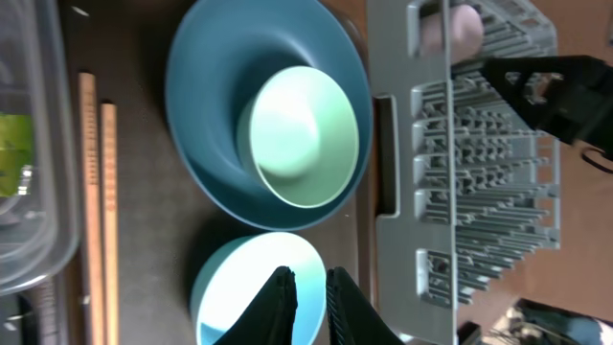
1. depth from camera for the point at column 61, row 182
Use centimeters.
about 19.1 centimeters
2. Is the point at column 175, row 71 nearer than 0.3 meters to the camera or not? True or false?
true
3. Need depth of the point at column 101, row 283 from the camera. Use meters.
about 0.207 meters
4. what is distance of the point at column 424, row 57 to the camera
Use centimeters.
about 34.5 centimeters
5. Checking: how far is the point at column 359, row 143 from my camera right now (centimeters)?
about 31.9 centimeters
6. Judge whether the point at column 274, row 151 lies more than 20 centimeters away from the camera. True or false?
true
